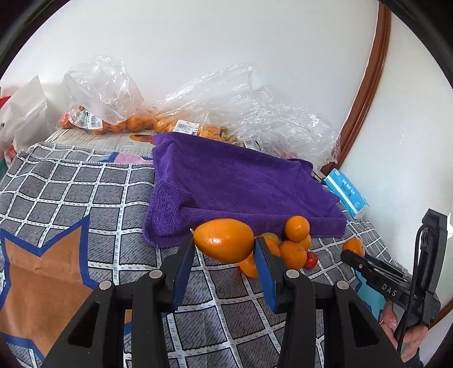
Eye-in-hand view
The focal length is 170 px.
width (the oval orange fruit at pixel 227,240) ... 4.0 cm.
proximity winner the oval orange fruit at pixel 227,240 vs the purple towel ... The oval orange fruit.
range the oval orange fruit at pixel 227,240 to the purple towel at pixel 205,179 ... 16.9 cm.
